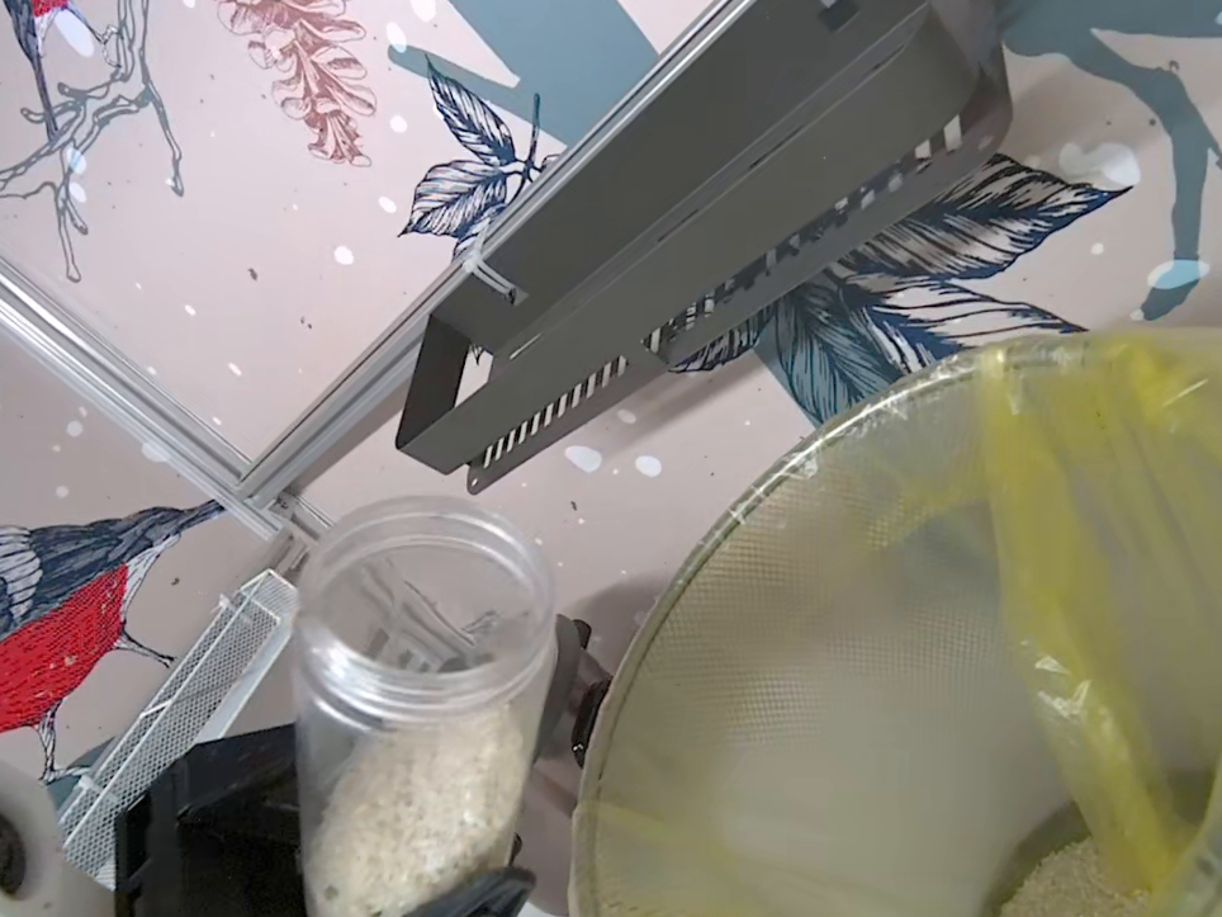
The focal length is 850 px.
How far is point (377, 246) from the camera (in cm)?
67.4
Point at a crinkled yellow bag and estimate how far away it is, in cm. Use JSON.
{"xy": [1084, 581], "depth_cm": 36.0}
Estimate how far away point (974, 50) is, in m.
0.328
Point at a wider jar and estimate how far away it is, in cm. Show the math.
Position in the image: (425, 623)
Opposite edges: (421, 497), (431, 898)
Size in the image = sqrt((431 - 421)^2 + (898 - 497)^2) = 401 px
Actual size ≈ 9.0 cm
Depth = focal length * actual size / size in the image = 850 * 9.0 / 401 = 19.1 cm
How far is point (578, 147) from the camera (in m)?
0.512
